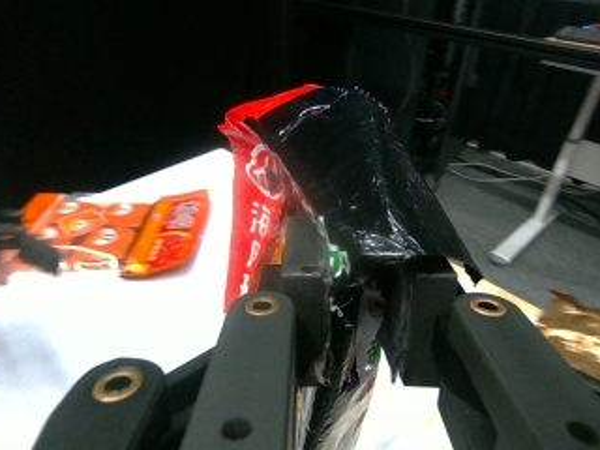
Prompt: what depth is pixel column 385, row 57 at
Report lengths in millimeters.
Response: 1458 millimeters

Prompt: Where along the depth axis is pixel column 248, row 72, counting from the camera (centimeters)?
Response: 161.4 centimeters

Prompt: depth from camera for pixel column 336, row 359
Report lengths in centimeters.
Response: 9.1 centimeters

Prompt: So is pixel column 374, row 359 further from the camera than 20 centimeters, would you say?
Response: Nope

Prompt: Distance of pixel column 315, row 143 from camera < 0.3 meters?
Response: Yep

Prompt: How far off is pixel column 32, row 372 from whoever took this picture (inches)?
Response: 16.2 inches

